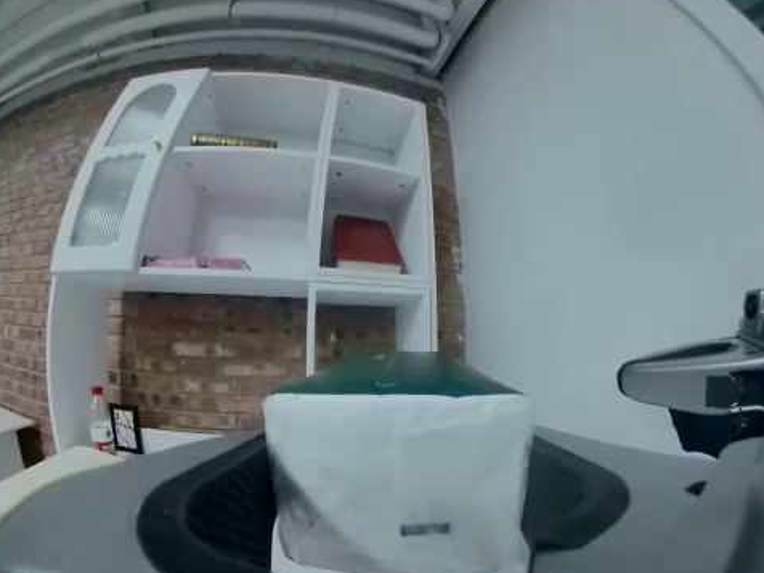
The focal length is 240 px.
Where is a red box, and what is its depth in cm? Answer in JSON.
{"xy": [365, 244], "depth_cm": 65.3}
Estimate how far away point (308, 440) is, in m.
0.065
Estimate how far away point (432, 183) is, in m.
1.021
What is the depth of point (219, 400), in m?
0.657
